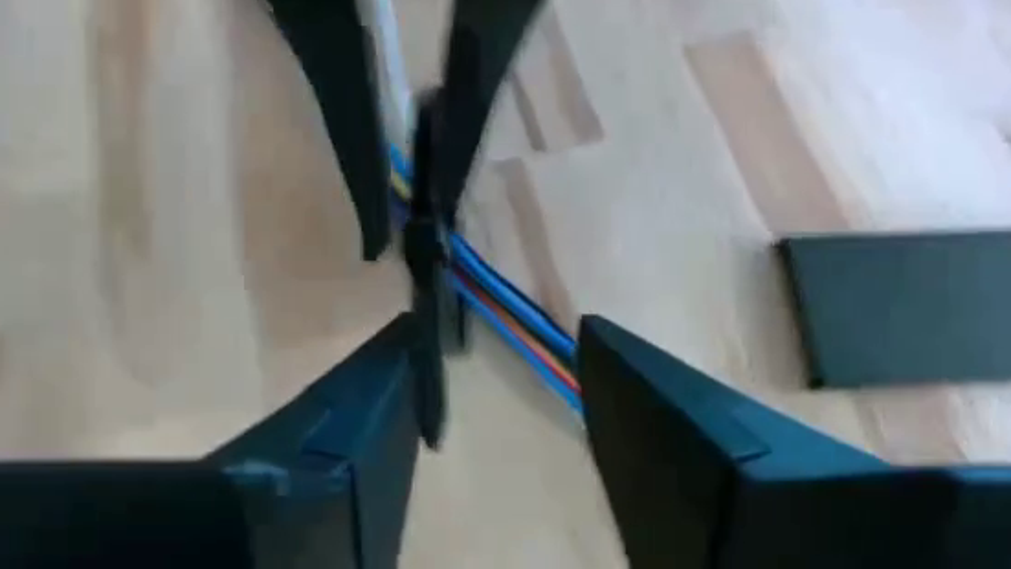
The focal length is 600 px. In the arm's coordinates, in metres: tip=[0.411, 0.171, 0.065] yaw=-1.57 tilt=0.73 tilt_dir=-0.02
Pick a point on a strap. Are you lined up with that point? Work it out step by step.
Strap: pixel (428, 257)
Spot straight below the gripper: (480, 394)
Gap right in the picture ≈ -0.016 m
Gap up in the picture ≈ 0.021 m
Picture right, in the arm's axes = (cos(yaw), sin(yaw)) = (cos(-1.57), sin(-1.57)) = (0.001, -1.000)
Picture up, in the arm's axes = (-sin(yaw), cos(yaw)) = (1.000, 0.001)
Move = gap right × picture right + gap up × picture up = -0.016 × (0.001, -1.000) + 0.021 × (1.000, 0.001) = (0.021, 0.016) m
New position = tip + move = (0.411, 0.171) + (0.021, 0.016) = (0.432, 0.187) m
Length of the move = √(0.021² + 0.016²) = 0.026 m
Lined up (within 0.02 m)? 0.026 ≥ 0.02, so no
